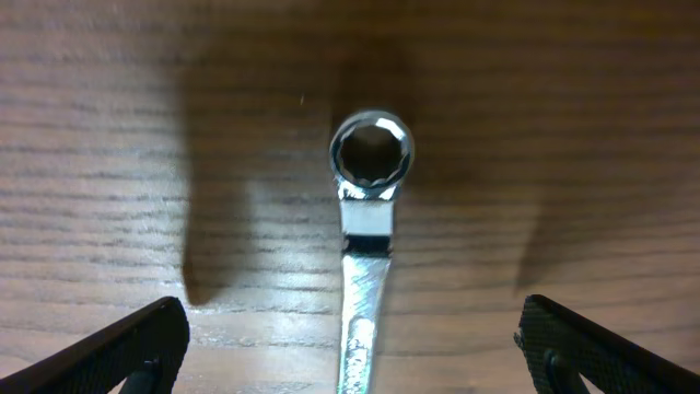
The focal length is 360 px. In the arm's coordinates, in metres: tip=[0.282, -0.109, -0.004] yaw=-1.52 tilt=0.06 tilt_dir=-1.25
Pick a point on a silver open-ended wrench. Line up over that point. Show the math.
Silver open-ended wrench: at (373, 142)
Going straight down, the gripper lands at: (346, 325)
Offset right in the picture ≈ 0.006 m
Offset up in the picture ≈ 0.049 m
Picture right, in the arm's axes = (cos(yaw), sin(yaw)) = (cos(-1.52), sin(-1.52)) = (0.051, -0.999)
Picture up, in the arm's axes = (-sin(yaw), cos(yaw)) = (0.999, 0.051)
Move = offset right * picture right + offset up * picture up = 0.006 * (0.051, -0.999) + 0.049 * (0.999, 0.051) = (0.049, -0.003) m
Target = tip + move = (0.282, -0.109) + (0.049, -0.003) = (0.331, -0.112) m
Length of the move = sqrt(0.049^2 + (-0.003)^2) = 0.049 m
Lined up already (within 0.02 m)? 0.049 >= 0.02, so no
